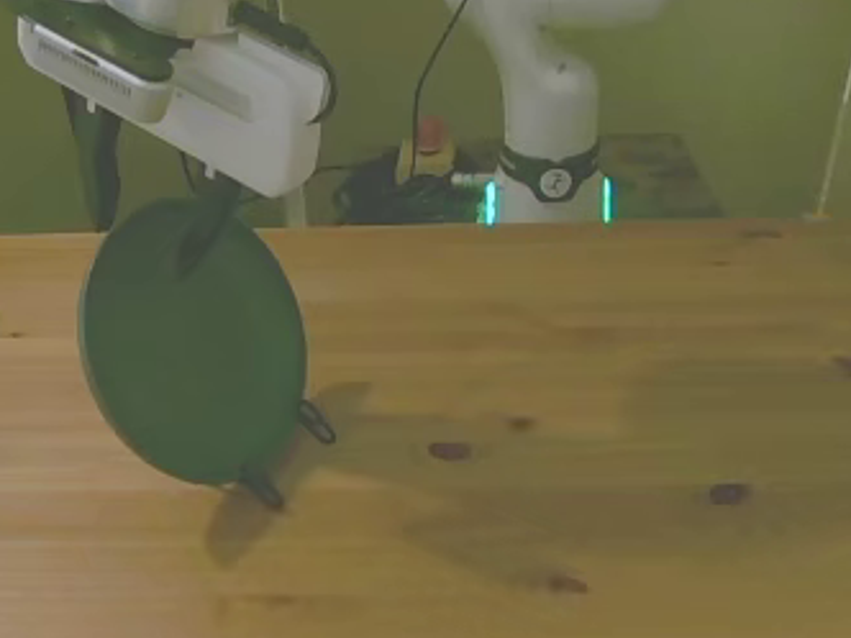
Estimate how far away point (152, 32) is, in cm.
53.8
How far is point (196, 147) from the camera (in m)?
0.573
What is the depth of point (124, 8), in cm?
51.9
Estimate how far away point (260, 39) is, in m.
0.536
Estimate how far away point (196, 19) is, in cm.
52.1
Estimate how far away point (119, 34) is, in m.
0.566
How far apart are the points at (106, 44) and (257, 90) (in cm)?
10.5
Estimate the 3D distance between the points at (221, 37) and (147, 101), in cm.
6.8
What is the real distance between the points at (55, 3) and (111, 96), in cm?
6.1
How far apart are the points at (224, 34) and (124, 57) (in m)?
0.069
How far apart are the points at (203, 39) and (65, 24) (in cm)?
10.1
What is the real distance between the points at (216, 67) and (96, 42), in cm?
8.6
